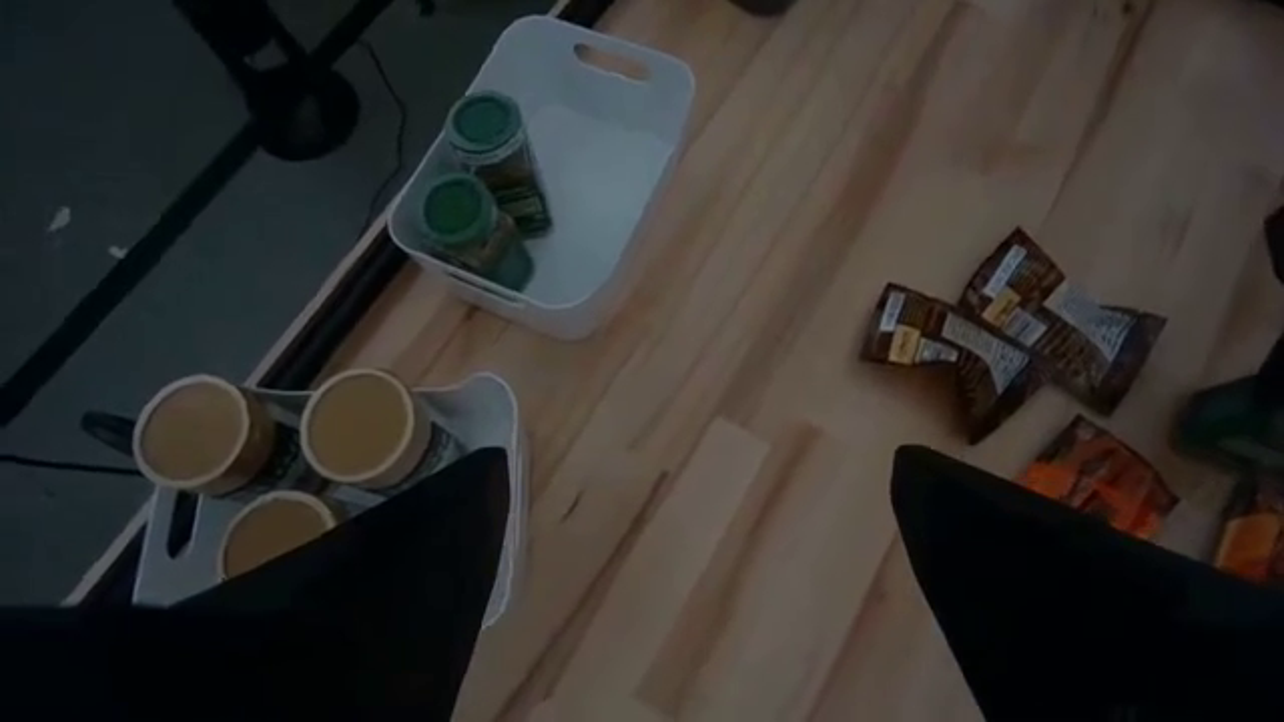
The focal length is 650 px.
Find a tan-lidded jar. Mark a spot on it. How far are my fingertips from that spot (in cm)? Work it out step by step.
Where the fingertips would meet: at (706, 480), depth ≈ 11.0 cm
Tan-lidded jar: at (207, 428), depth ≈ 31.8 cm
Forward = object depth − fingertip depth = 31.8 − 11.0 = 20.8 cm
Right of the fingertips ≈ -22.7 cm
Down from the fingertips ≈ 1.1 cm
Straight-line distance = √(forward² + right² + down²) = √(20.8² + (-22.7)² + 1.1²) = 30.8 cm
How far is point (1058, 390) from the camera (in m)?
0.437
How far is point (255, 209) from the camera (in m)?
1.445
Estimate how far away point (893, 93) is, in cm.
51.6
